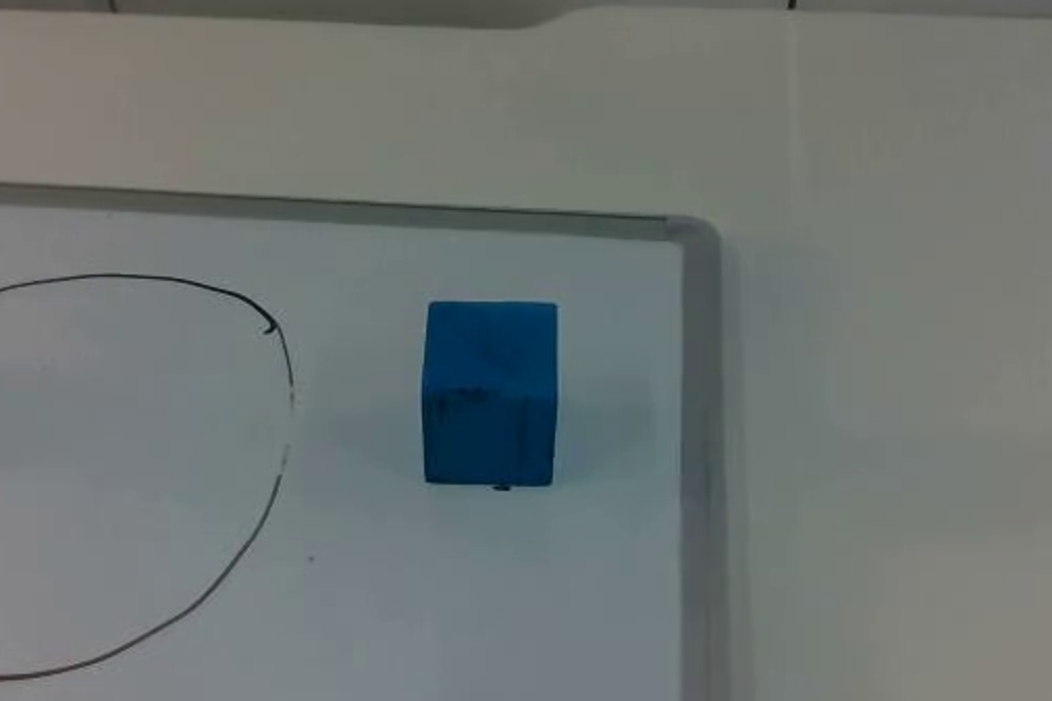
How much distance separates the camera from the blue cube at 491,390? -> Around 44.6 cm
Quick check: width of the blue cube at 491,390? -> Around 4.8 cm
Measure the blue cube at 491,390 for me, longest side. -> Around 6.9 cm
